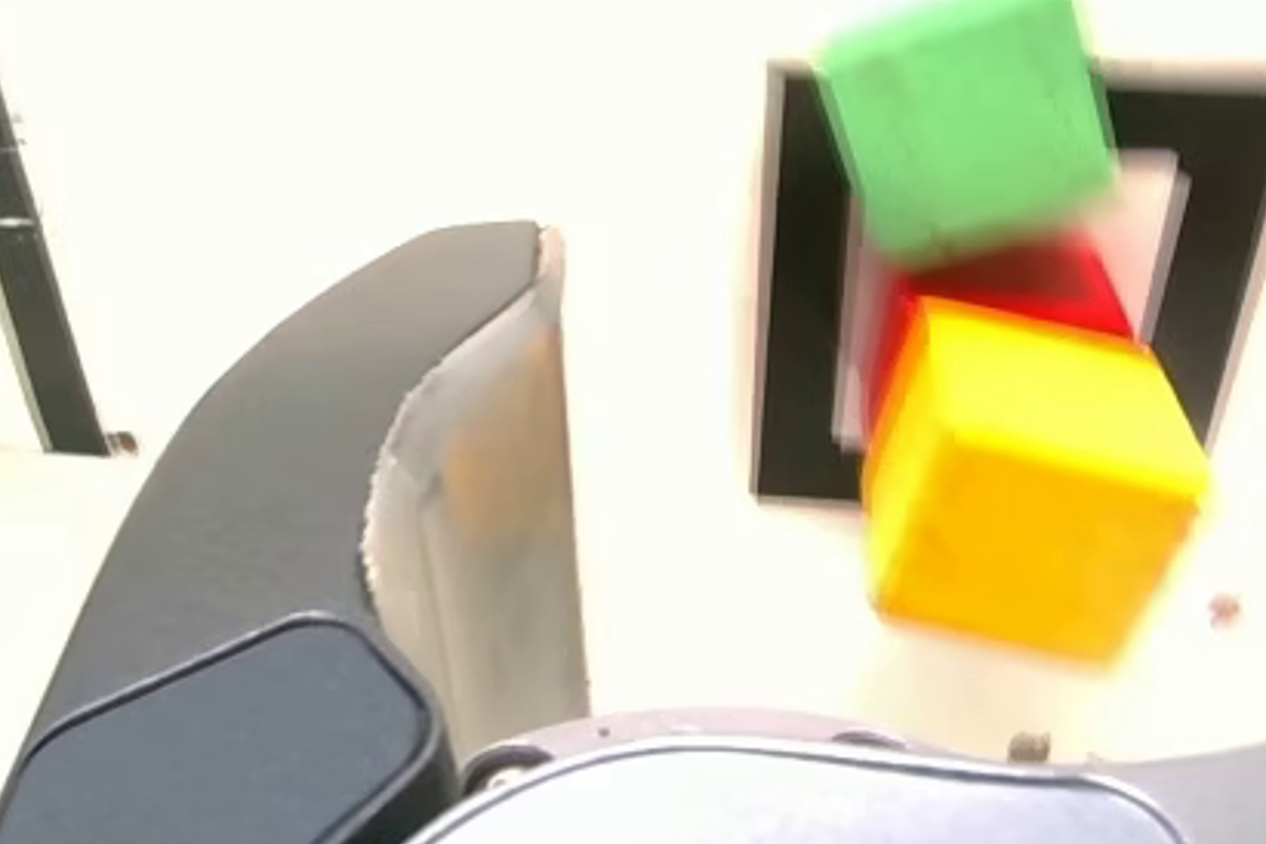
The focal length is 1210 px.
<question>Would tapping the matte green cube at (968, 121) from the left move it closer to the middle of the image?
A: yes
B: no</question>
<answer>B</answer>
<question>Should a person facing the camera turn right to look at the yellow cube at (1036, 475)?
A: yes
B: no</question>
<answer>B</answer>
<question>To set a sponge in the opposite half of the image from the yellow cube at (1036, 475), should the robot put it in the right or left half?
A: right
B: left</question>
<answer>B</answer>
